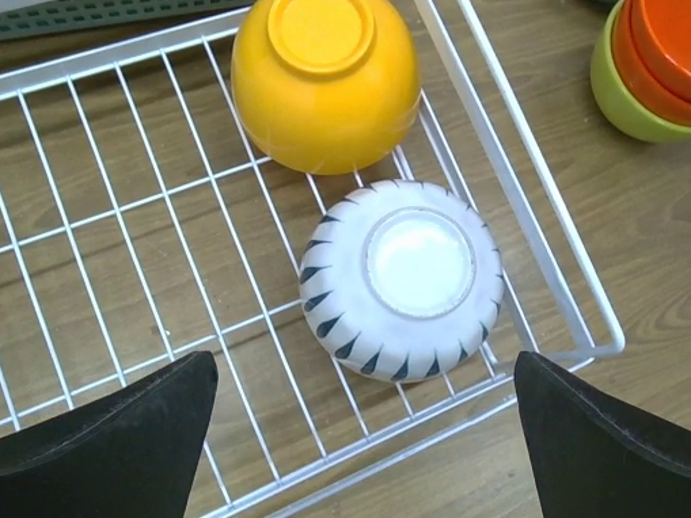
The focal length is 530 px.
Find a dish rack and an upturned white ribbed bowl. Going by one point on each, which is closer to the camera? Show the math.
Dish rack: at (84, 239), depth ≈ 32.3 cm
Upturned white ribbed bowl: at (401, 280), depth ≈ 25.1 cm
Comparison: 25.1 < 32.3
Closer to the camera: upturned white ribbed bowl
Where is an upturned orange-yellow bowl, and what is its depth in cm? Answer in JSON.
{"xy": [325, 71], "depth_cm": 25.5}
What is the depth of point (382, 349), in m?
0.257
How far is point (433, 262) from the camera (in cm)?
25.6
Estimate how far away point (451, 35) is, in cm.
39.7
